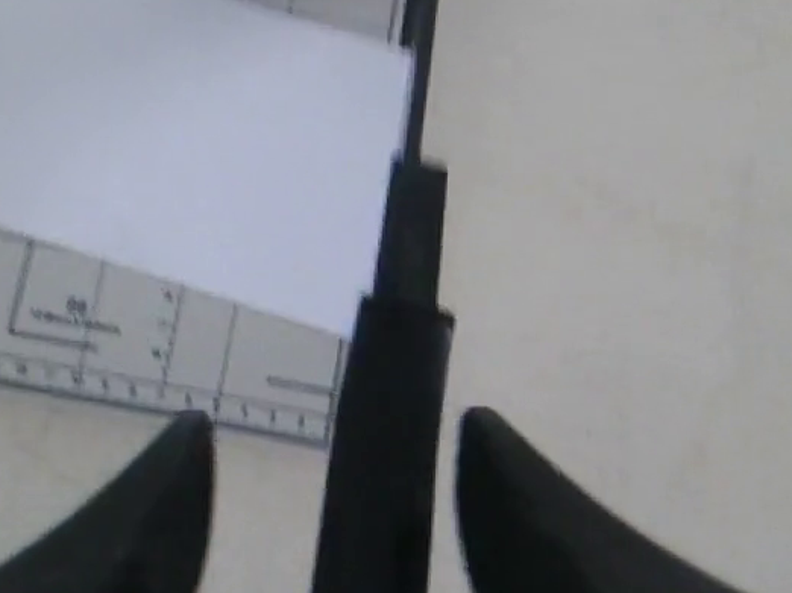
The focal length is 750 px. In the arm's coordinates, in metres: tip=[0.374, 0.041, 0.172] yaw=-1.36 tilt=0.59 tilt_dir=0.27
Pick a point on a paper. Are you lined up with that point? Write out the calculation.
Paper: pixel (161, 188)
Spot straight below the gripper: (336, 457)
Offset right in the picture ≈ -0.071 m
Offset up in the picture ≈ 0.094 m
Picture right, in the arm's axes = (cos(yaw), sin(yaw)) = (cos(-1.36), sin(-1.36)) = (0.209, -0.978)
Picture up, in the arm's axes = (-sin(yaw), cos(yaw)) = (0.978, 0.209)
Move = offset right × picture right + offset up × picture up = -0.071 × (0.209, -0.978) + 0.094 × (0.978, 0.209) = (0.077, 0.089) m
Target = tip + move = (0.374, 0.041) + (0.077, 0.089) = (0.451, 0.130) m
Length of the move = √(0.077² + 0.089²) = 0.118 m
Lined up (within 0.02 m)? 0.118 ≥ 0.02, so no
